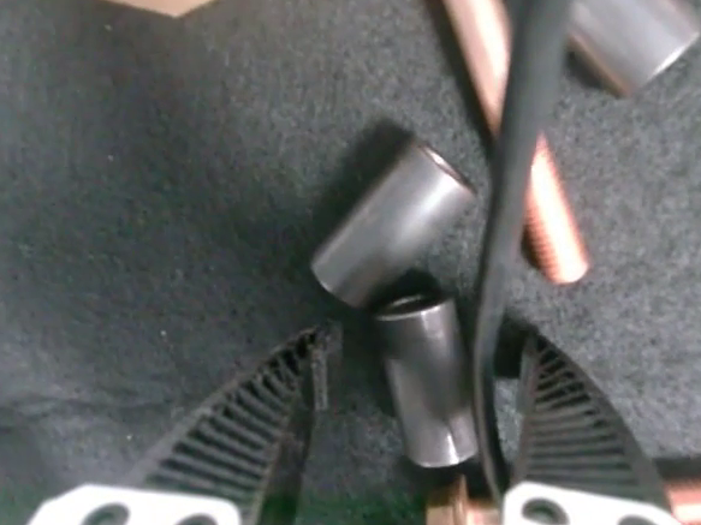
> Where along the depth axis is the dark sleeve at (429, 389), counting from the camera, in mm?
124 mm.
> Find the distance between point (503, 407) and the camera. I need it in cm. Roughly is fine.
14 cm.
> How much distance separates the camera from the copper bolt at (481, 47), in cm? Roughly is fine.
12 cm.
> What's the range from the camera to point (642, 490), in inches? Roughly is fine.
3 in.
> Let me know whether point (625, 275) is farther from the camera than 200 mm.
No.
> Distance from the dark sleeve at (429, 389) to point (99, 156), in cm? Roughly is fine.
11 cm.
